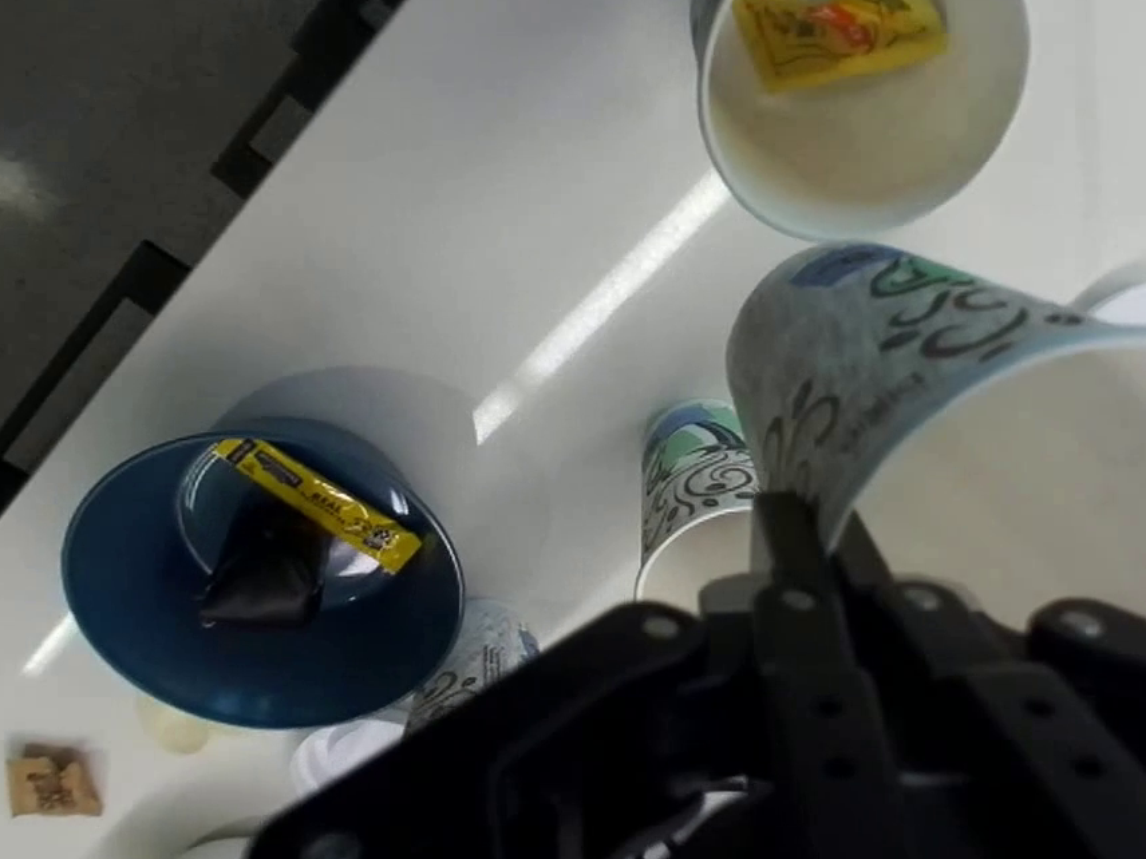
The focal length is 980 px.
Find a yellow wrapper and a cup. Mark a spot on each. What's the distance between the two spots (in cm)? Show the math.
Yellow wrapper: pixel (348, 518), depth ≈ 49.1 cm
Cup: pixel (1062, 454), depth ≈ 19.7 cm
Offset across the image ≈ 23.1 cm
Depth offset = 49.1 - 19.7 = 29.4 cm
Distance = √(offset across the image² + depth offset²) = √(23.1² + 29.4²) = 37.4 cm
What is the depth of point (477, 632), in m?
0.517
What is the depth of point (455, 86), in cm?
40.3
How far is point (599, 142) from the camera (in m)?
0.420
